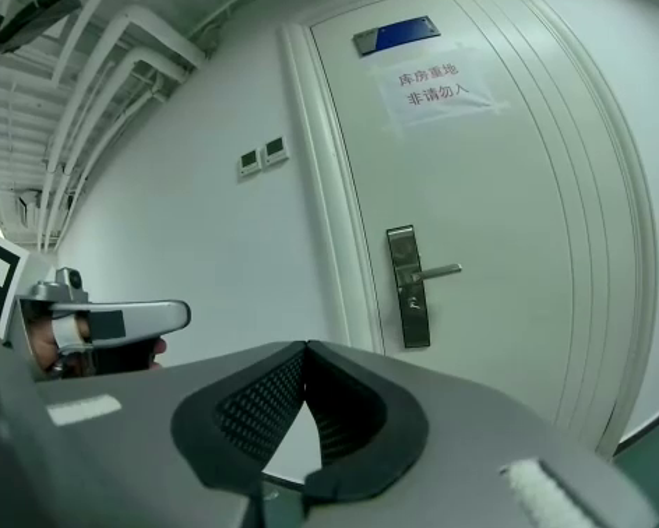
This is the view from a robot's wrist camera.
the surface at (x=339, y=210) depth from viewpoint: 22.5 inches
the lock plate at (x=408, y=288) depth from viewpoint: 21.7 inches
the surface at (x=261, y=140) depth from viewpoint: 24.9 inches
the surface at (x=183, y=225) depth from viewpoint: 31.6 inches
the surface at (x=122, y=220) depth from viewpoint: 40.8 inches
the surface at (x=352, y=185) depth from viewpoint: 22.1 inches
